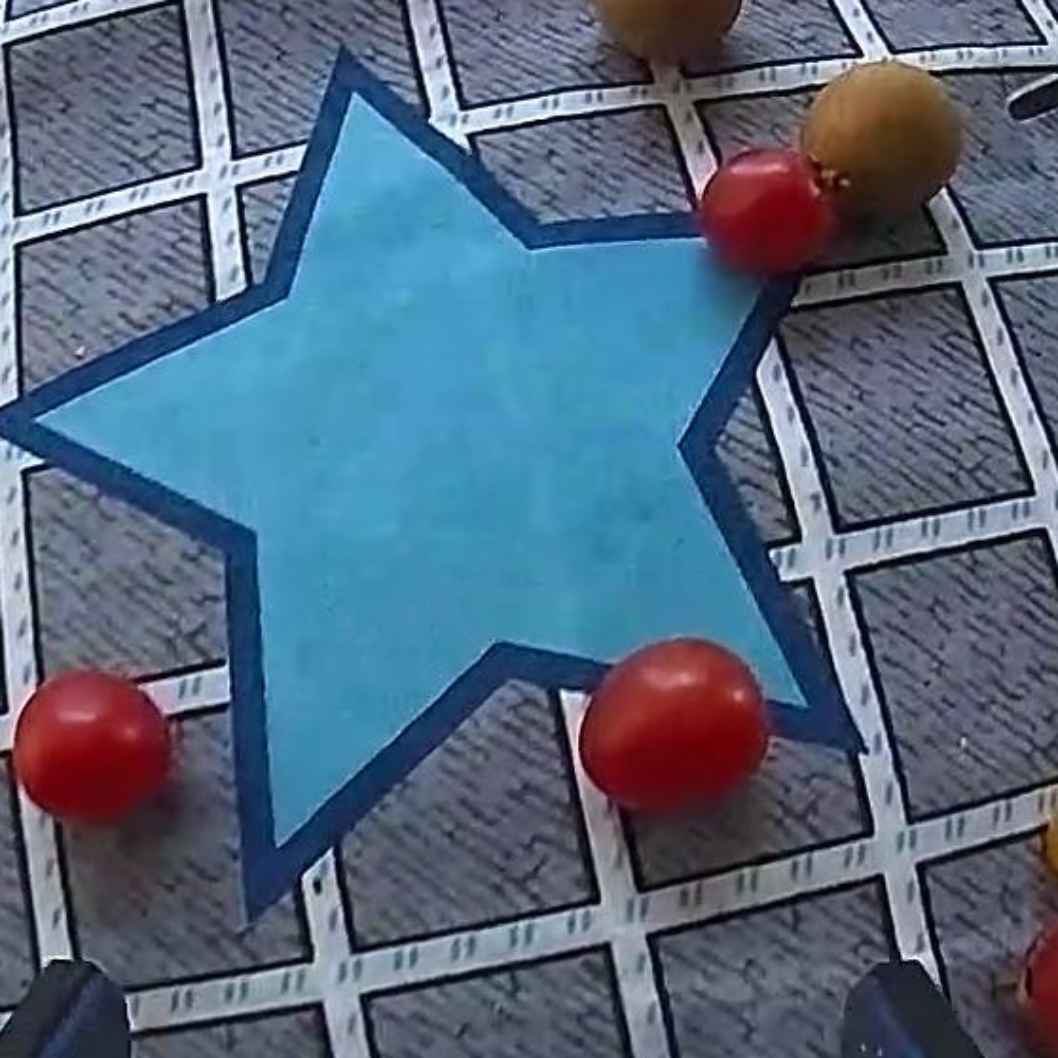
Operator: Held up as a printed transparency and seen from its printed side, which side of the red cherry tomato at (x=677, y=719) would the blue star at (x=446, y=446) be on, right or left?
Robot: left
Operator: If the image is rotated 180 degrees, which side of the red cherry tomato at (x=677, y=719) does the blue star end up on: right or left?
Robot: right
